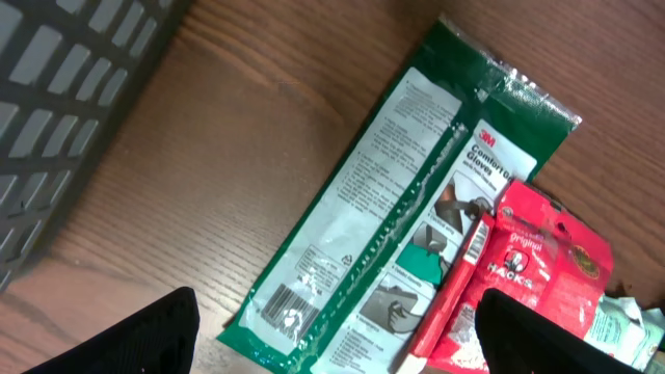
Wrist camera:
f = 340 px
### narrower than 8 cm, the white barcode at pixel (289, 313)? True or false?
true

### camera to the packet at pixel (464, 130) distance pls
Tell me briefly.
About 26.2 cm.

### what is distance of the white barcode at pixel (289, 313) to the camera
Tell me briefly.
25.8 cm or so.

### If I drew a straight line from the white barcode at pixel (289, 313) to the grey slatted plastic basket at pixel (81, 46), how long would it be? Tell me briefly.
About 21.0 cm, straight-line.

